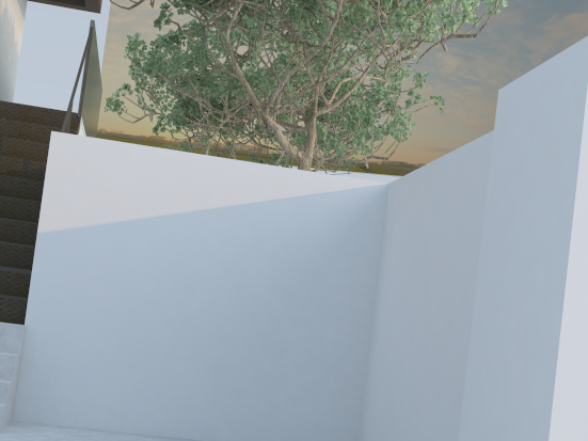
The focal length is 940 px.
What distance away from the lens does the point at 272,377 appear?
294 inches

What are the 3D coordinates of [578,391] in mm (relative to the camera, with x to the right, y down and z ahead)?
(1115, 668, 3642)

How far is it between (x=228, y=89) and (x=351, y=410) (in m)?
4.58

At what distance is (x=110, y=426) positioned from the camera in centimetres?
721

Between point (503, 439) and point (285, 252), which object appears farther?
point (285, 252)

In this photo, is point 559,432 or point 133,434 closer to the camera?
point 559,432

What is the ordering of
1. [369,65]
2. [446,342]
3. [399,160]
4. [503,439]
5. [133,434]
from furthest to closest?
[399,160]
[369,65]
[133,434]
[446,342]
[503,439]

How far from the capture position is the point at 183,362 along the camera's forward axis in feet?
24.1

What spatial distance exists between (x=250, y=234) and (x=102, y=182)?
4.00ft

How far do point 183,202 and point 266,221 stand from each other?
0.68 metres

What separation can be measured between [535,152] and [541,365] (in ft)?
3.20

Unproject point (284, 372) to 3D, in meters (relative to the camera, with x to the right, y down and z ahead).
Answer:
(-0.08, 1.21, 7.48)

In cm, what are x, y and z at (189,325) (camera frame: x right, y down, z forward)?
(-82, 83, 739)

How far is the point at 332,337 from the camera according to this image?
7.58 metres

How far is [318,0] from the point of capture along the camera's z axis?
924cm

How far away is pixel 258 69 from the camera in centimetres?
1135

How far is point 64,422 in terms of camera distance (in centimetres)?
715

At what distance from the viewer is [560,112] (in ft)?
13.1

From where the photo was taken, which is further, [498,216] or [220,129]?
[220,129]

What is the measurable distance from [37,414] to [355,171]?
14871 mm

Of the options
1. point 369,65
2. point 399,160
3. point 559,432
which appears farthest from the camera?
point 399,160

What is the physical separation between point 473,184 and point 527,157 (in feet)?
5.01

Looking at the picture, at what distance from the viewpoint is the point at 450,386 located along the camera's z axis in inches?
221
